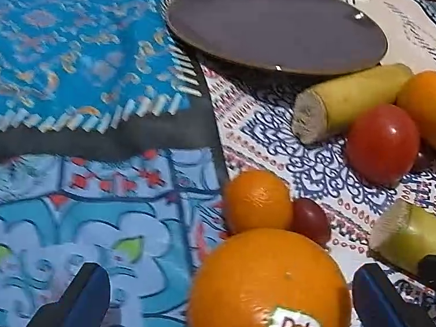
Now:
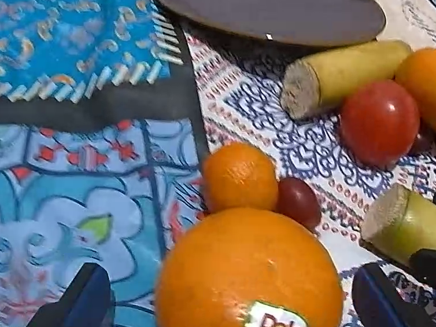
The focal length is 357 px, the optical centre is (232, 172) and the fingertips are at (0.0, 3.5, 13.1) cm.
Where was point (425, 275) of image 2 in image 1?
[430, 279]
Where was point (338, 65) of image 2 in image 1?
[343, 93]
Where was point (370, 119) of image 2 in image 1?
[374, 141]
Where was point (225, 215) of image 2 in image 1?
[245, 235]
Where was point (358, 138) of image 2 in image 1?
[364, 159]
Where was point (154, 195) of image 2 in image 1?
[181, 218]
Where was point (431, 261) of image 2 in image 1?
[435, 265]
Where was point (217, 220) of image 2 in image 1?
[238, 240]
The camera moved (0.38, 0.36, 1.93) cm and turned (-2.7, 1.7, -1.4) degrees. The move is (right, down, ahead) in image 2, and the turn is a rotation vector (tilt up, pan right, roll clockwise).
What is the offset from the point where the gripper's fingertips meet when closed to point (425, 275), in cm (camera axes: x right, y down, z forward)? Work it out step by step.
Match in image 1: (430, 279)
Lens distortion: too large to triangulate
Depth by eye ≈ 13.5 cm
Right of the camera ≈ 8.5 cm
Down from the camera ≈ 4.5 cm
From the fingertips = (right, down, depth) − fingertips = (8.5, 4.5, 13.5) − (0.0, 3.5, 13.1) = (8.5, 1.0, 0.4) cm
Would the fingertips close on that exact spot? no
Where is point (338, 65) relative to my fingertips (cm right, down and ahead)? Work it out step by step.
Match in image 1: (343, 93)
Lens distortion: too large to triangulate
Depth by eye ≈ 19.9 cm
Right of the camera ≈ 6.3 cm
Down from the camera ≈ -6.3 cm
From the fingertips = (right, down, depth) − fingertips = (6.3, -6.3, 19.9) − (0.0, 3.5, 13.1) = (6.3, -9.8, 6.8) cm
Would the fingertips close on that exact spot? no
